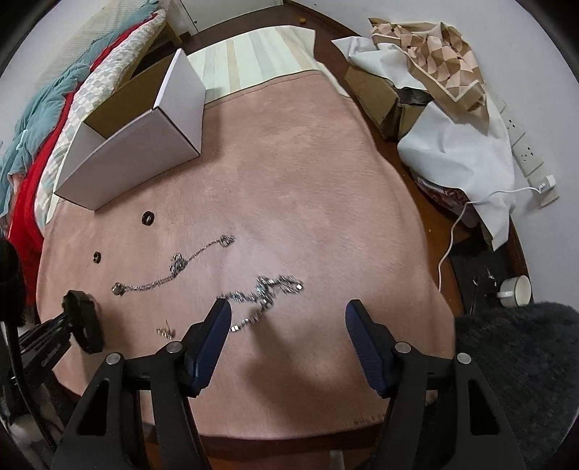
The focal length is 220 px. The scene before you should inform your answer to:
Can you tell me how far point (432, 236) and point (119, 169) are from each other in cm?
68.9

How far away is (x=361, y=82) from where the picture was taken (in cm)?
55.0

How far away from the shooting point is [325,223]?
15.0 centimetres

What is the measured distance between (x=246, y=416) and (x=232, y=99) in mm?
293

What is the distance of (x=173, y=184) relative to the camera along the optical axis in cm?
18.4

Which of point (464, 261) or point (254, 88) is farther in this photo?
point (464, 261)

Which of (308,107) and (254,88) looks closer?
(308,107)

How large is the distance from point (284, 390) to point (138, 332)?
0.14 metres

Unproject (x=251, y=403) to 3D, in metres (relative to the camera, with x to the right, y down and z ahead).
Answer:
(-0.026, 0.112, 0.129)

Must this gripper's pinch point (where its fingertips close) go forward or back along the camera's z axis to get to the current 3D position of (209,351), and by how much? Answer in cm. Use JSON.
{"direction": "back", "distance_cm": 5.1}

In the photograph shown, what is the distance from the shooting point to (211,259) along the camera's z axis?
0.16m

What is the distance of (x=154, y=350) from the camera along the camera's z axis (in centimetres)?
15.0

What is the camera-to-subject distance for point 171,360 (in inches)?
2.52

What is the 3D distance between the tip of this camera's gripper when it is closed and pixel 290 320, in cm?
1.5

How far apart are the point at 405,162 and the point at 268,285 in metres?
0.59

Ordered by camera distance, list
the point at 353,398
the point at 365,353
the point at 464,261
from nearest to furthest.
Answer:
the point at 365,353, the point at 353,398, the point at 464,261

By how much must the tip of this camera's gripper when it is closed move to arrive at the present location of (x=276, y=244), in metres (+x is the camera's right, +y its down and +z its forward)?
(-0.009, -0.037, 0.023)

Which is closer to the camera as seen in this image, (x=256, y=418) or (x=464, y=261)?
(x=256, y=418)

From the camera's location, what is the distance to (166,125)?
0.447 feet

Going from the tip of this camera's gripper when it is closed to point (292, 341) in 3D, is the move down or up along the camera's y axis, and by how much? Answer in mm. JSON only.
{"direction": "down", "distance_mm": 25}

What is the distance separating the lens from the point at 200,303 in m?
0.15

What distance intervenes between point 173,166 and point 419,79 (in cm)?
68.7

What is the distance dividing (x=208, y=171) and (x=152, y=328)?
0.473 ft

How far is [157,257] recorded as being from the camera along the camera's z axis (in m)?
0.17

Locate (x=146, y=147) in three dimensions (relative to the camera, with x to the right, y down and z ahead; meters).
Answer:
(-0.122, -0.085, 0.150)

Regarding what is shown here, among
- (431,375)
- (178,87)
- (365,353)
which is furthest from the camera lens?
(178,87)

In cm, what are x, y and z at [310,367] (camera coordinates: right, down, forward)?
(1.5, 7.9, 12.9)
